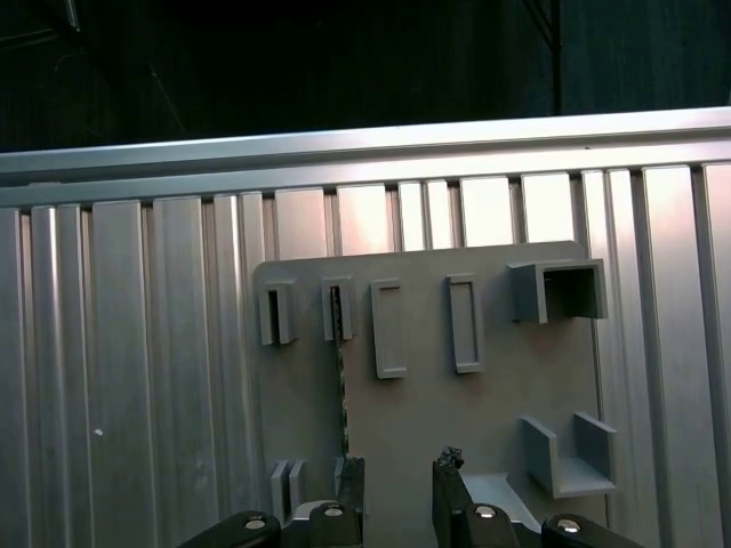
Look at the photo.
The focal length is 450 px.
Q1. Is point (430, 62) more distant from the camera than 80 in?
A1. No.

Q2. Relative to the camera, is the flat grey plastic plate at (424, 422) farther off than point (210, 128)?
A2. No.

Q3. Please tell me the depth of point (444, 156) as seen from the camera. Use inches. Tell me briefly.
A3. Point (444, 156) sits 11.5 in from the camera.

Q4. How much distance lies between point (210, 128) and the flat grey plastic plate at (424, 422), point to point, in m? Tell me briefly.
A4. Straight-line distance, point (210, 128) to the flat grey plastic plate at (424, 422): 1.028 m.

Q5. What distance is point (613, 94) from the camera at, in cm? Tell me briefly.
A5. From where the picture was taken, point (613, 94) is about 110.3 cm away.

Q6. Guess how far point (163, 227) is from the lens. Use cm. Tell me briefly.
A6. Seen from the camera, point (163, 227) lies at a depth of 28.9 cm.

